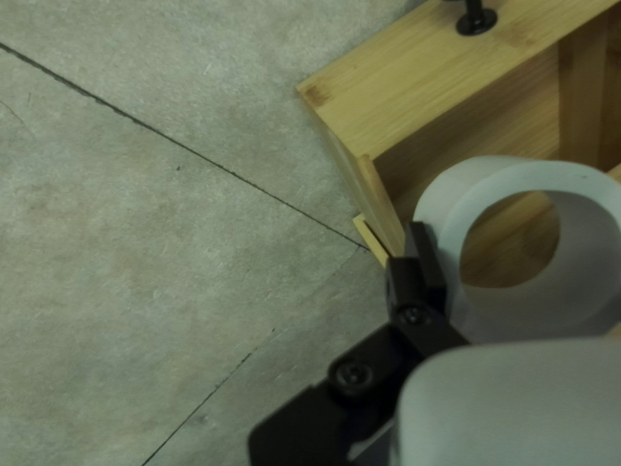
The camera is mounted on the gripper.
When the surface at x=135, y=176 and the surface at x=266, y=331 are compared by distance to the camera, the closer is the surface at x=135, y=176.
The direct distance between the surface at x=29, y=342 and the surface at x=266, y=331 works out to fifteen centimetres.
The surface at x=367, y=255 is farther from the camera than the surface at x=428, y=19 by thirteen centimetres.
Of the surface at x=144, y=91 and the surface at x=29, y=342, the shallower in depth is the surface at x=144, y=91.
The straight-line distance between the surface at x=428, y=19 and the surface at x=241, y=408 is thirty-four centimetres.
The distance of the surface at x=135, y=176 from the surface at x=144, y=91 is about four centimetres.
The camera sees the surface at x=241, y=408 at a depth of forty-one centimetres.
